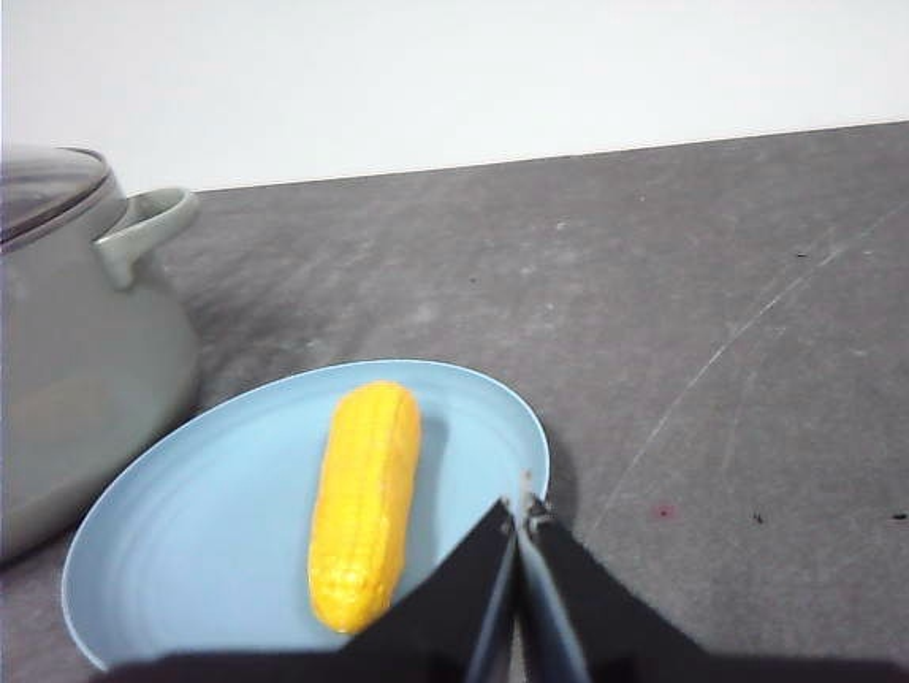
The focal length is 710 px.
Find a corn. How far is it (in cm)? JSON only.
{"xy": [368, 473], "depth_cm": 28.9}
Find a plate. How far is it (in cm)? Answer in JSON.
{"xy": [187, 553], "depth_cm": 30.9}
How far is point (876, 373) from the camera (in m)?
0.360
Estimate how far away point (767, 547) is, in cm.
27.7
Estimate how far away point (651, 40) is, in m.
0.682
